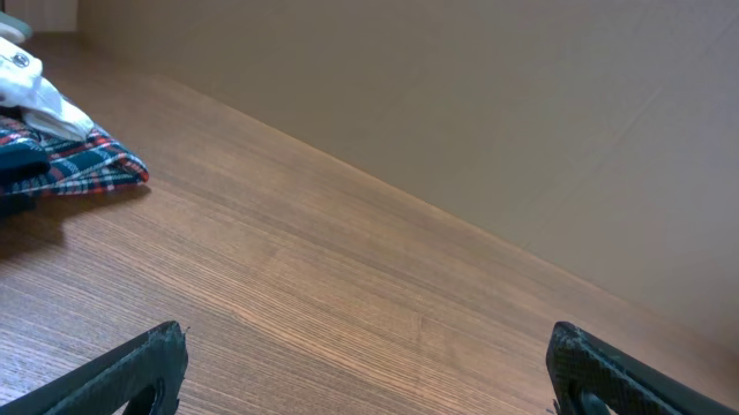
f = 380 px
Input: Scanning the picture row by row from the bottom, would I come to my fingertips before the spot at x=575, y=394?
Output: No.
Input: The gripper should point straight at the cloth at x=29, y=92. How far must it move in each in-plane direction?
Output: Left: 24.5 centimetres / up: 3.0 centimetres.
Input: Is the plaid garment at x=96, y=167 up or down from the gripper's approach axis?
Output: Down.
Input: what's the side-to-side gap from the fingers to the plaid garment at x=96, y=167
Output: Left: 23.4 centimetres.
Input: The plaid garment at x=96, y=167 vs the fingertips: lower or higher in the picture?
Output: Higher.
